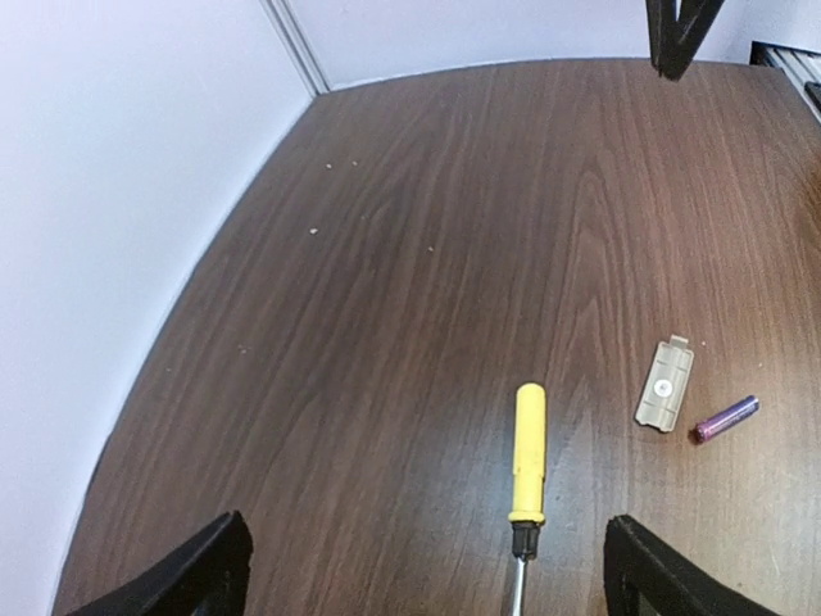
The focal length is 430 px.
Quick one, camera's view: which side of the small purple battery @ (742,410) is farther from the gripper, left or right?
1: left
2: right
2
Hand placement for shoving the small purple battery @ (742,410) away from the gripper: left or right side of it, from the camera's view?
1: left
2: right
1
